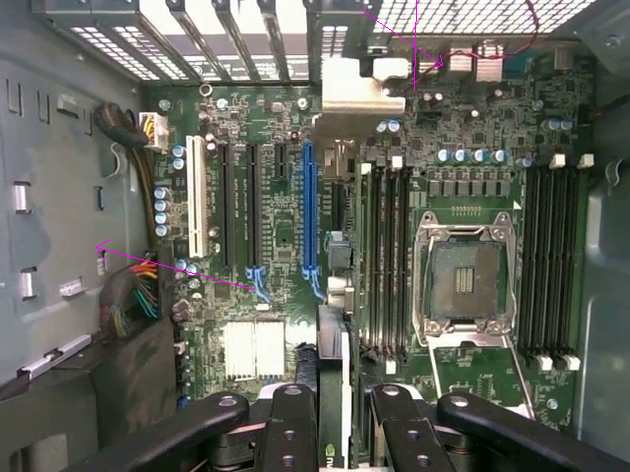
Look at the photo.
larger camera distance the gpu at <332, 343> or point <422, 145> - Point <422, 145>.
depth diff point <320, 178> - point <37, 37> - 0.105 m.
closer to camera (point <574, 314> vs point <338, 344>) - Point <338, 344>.
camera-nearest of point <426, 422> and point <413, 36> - Point <426, 422>.
